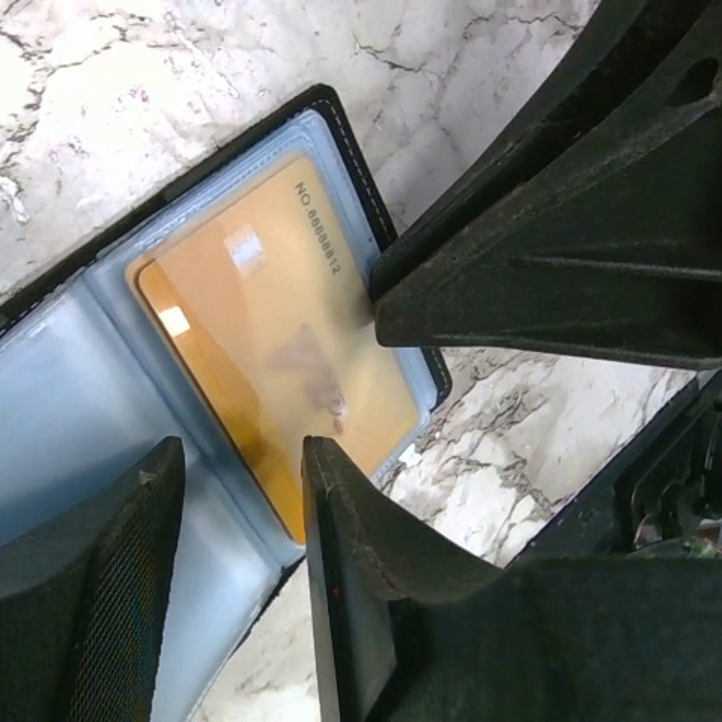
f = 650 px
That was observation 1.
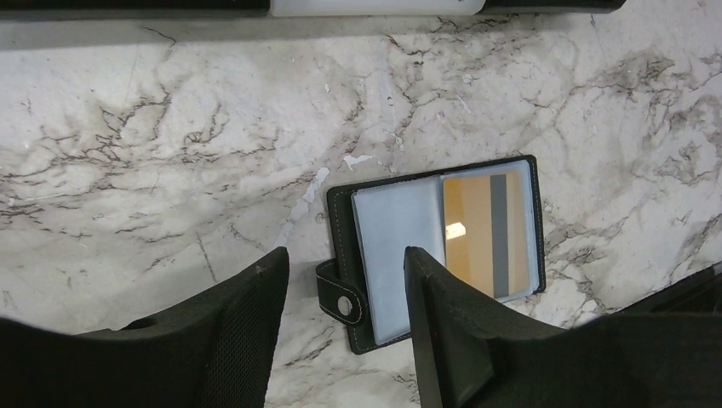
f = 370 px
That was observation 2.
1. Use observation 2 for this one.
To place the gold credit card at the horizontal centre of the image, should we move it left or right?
left
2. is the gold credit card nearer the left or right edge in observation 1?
left
